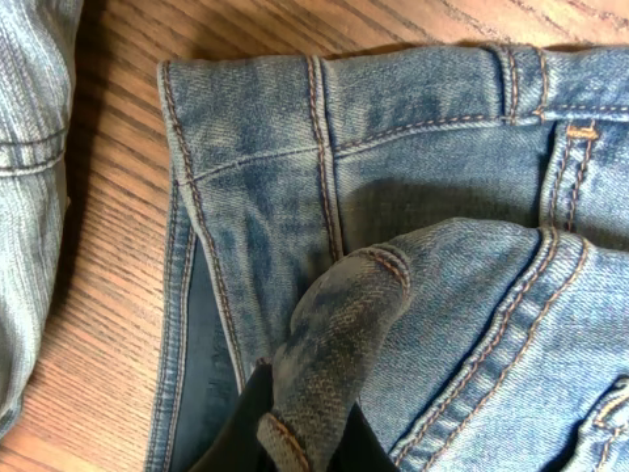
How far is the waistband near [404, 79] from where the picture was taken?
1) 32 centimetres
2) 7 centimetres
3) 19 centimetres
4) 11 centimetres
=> 4)
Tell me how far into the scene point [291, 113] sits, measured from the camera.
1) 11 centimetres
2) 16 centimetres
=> 1)
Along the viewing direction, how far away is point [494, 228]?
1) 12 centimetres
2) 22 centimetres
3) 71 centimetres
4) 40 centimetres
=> 1)
